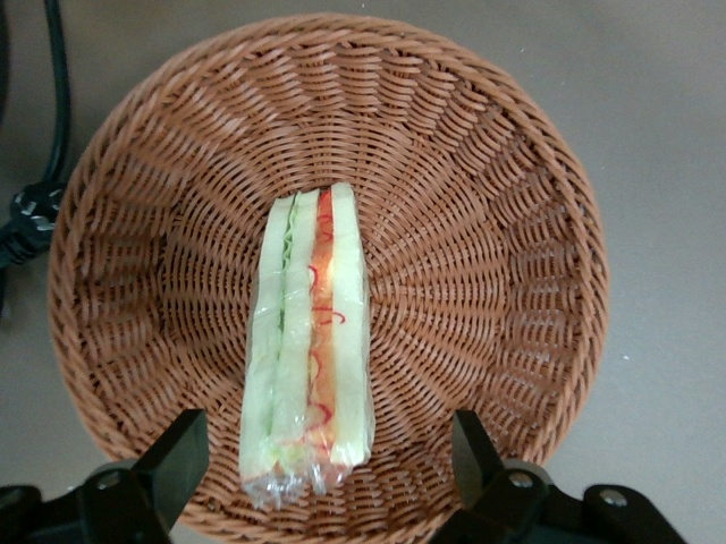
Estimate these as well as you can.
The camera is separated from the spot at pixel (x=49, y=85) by 0.263 meters.
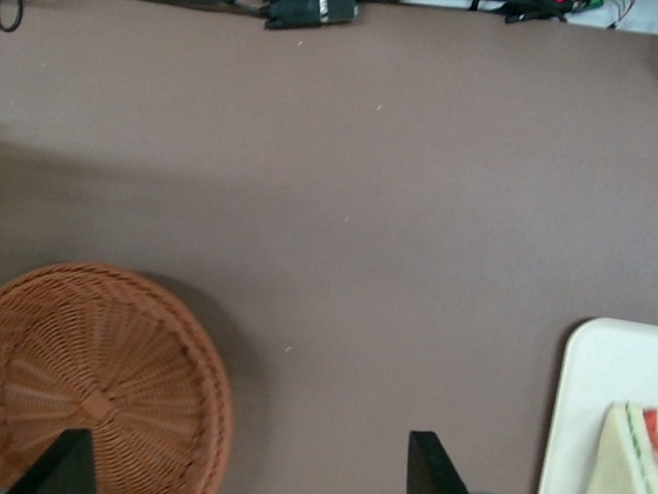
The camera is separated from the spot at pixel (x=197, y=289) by 0.538 meters.
